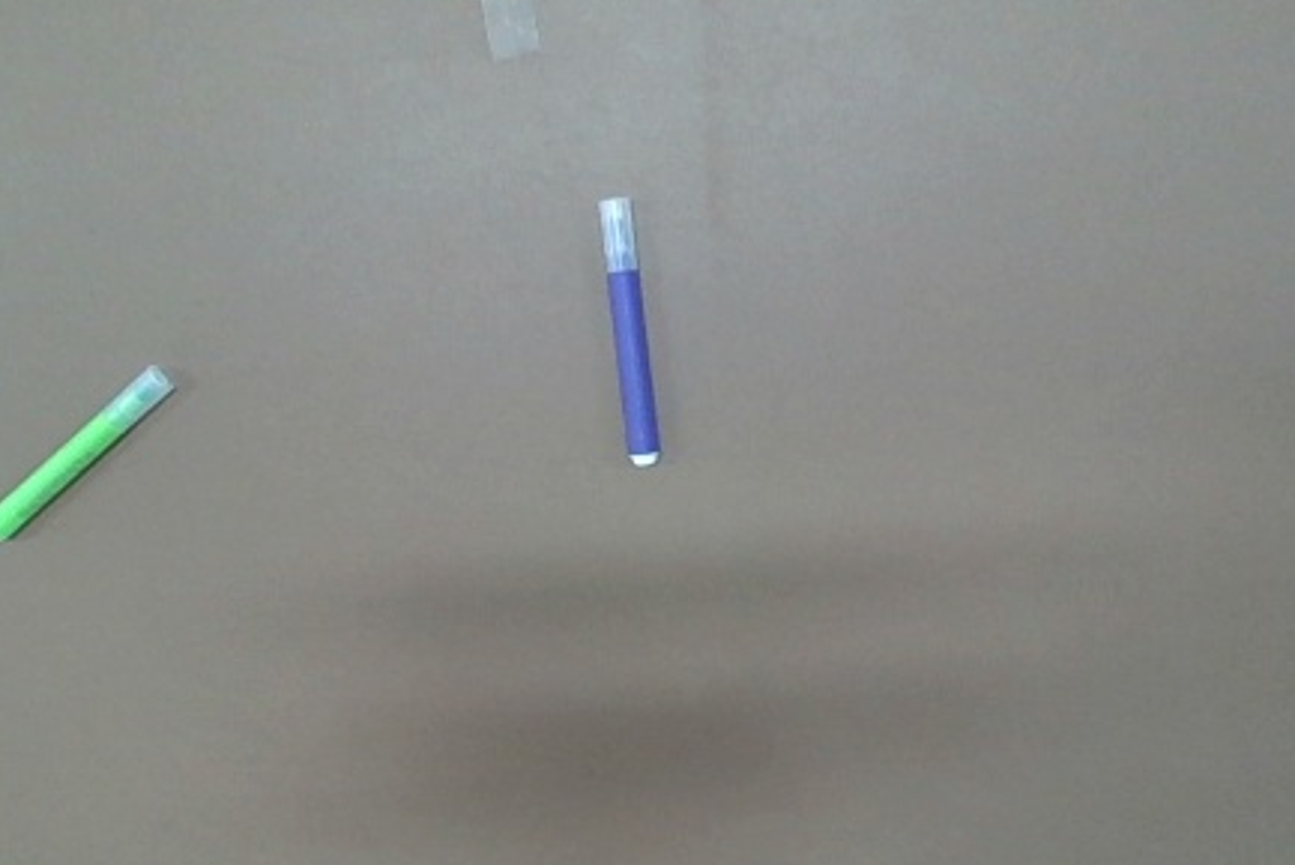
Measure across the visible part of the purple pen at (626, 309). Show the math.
Physical size ~ 13.2 cm
Edge pixels: (614, 198), (645, 465)
Apparent size = sqrt((645 - 614)**2 + (465 - 198)**2) = 269 px
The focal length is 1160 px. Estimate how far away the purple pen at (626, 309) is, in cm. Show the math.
Distance = focal length * physical size / apparent size = 1160 * 13.2 / 269 = 56.9 cm
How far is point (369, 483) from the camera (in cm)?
60.3
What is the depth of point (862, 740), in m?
0.623
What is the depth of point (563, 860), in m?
0.644
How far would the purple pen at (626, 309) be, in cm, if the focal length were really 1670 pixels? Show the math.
Distance = focal length * physical size / apparent size = 1670 * 13.2 / 269 = 81.9 cm
